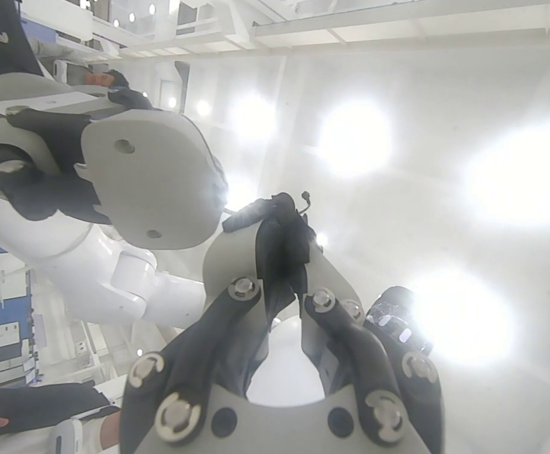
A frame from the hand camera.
pixel [494, 427] depth:
4.1 m
pixel [277, 165] camera distance:
5.8 m
camera depth of pixel [66, 346]:
5.8 m
pixel [140, 19] depth (from camera):
6.4 m
pixel [484, 204] camera depth:
4.0 m
closest to lens, pixel [135, 237] or pixel [500, 89]:
Pixel [135, 237]
